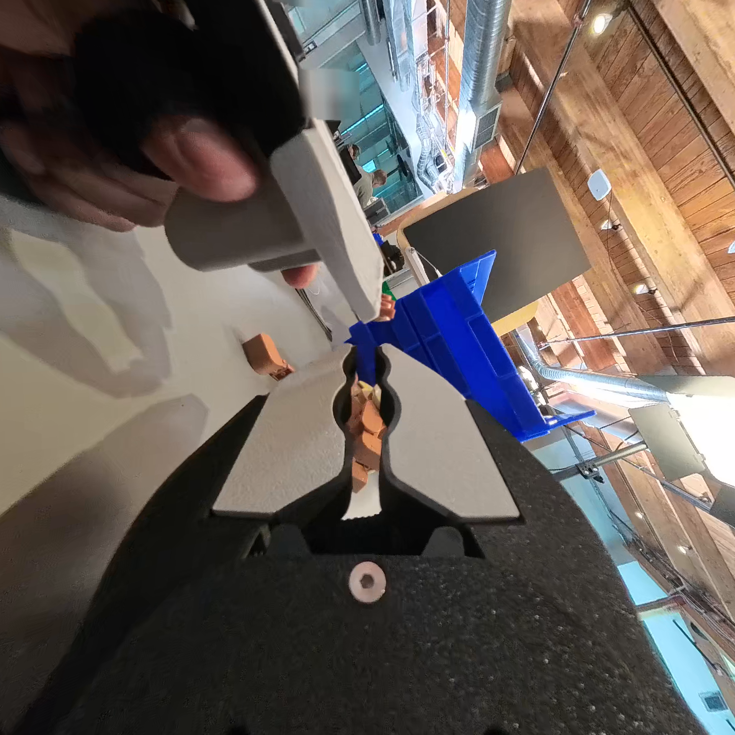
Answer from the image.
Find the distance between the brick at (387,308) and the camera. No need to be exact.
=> 12 cm
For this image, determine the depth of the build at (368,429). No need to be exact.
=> 21 cm
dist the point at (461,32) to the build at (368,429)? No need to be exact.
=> 622 cm
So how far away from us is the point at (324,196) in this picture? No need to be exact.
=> 8 cm
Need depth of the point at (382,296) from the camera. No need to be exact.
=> 12 cm
